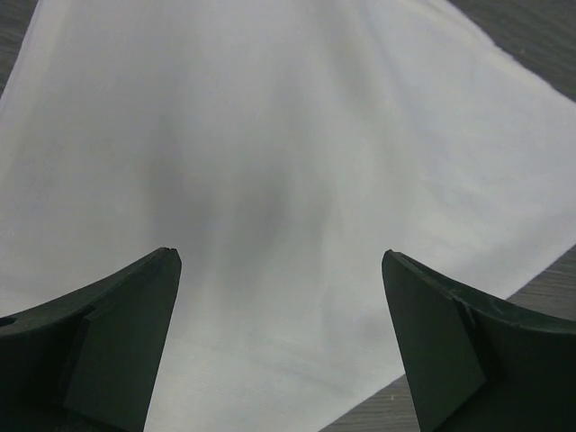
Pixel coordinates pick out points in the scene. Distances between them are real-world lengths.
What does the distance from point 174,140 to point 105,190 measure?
0.135 ft

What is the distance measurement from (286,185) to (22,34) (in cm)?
14.1

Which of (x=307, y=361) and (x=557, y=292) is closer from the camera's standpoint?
(x=307, y=361)

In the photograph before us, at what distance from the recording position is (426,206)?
0.788ft

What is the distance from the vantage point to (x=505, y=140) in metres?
0.261

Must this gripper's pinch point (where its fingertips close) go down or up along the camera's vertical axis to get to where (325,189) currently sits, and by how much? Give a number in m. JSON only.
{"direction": "up", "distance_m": 0.035}

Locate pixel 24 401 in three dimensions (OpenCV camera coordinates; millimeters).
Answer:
(-47, 33, 63)

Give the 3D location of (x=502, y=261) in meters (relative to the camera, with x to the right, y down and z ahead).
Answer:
(0.165, 0.034, 0.270)

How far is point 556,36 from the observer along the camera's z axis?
0.272 metres

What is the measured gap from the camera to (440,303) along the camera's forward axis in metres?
0.096

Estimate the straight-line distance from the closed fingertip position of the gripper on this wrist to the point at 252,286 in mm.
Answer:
59

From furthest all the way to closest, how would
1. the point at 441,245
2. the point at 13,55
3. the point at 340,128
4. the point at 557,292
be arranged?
the point at 557,292, the point at 441,245, the point at 340,128, the point at 13,55

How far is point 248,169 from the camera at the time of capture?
0.640ft

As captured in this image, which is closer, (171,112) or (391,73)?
(171,112)

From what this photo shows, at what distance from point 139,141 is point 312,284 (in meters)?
0.125

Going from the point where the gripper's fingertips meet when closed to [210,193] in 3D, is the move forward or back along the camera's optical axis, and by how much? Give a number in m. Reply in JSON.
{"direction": "forward", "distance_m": 0.040}

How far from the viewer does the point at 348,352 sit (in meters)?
0.228

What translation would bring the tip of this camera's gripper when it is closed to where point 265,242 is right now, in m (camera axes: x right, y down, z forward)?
(-0.010, -0.004, 0.053)

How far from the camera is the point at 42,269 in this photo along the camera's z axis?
0.165m

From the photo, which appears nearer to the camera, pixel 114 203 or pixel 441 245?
pixel 114 203

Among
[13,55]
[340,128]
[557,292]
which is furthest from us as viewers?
[557,292]

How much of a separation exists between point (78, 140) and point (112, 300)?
0.350 feet

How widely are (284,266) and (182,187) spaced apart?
0.240 feet

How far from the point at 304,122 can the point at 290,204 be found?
0.048 meters

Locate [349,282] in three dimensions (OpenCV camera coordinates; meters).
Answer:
(0.038, 0.041, 0.224)

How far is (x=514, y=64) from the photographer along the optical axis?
258mm

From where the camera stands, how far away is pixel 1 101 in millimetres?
154
